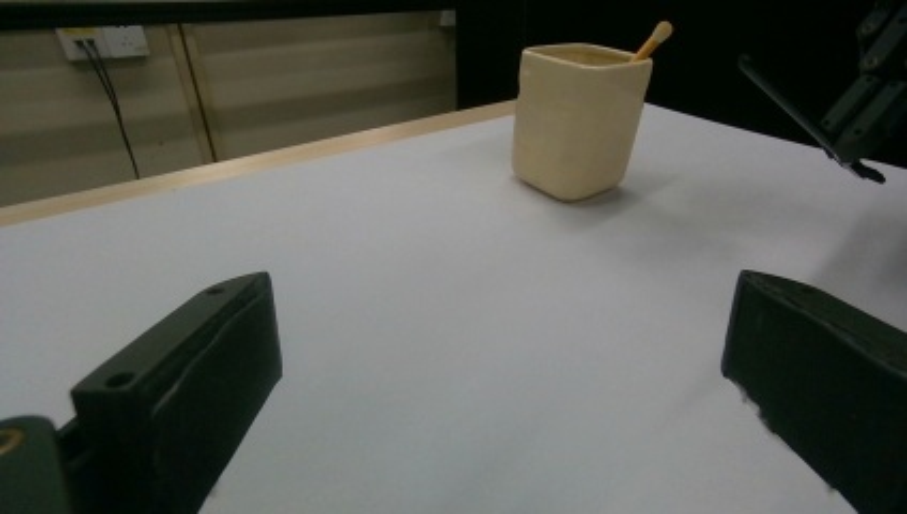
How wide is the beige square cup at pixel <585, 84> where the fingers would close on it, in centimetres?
9.7 centimetres
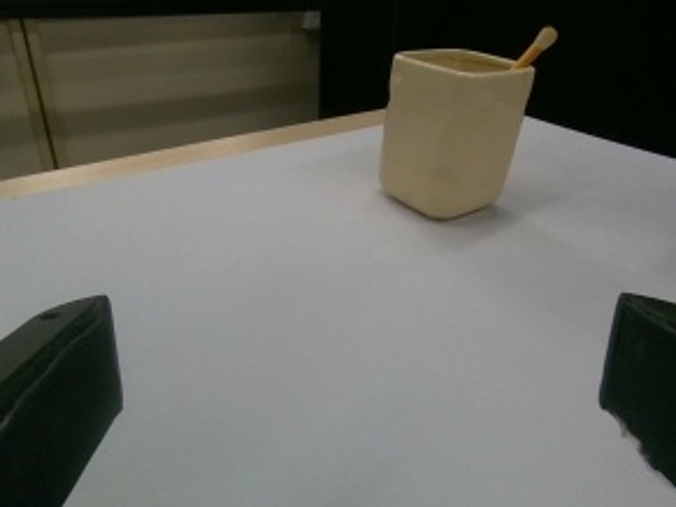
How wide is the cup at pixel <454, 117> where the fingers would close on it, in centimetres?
9.8 centimetres
